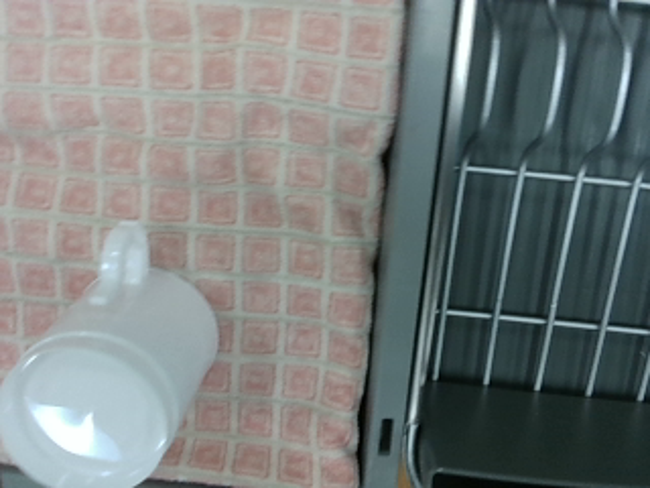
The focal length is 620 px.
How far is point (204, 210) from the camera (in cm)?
29.8
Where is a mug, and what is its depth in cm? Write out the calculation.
Pixel: (96, 399)
Endpoints: (52, 327), (181, 419)
Apparent span = √((181 - 52)² + (419 - 327)²) = 158 px
Real span ≈ 6.1 cm
Depth = focal length · real span / apparent span = 620 · 6.1 / 158 = 23.9 cm
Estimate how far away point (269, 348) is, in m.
0.313
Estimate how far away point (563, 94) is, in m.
0.339
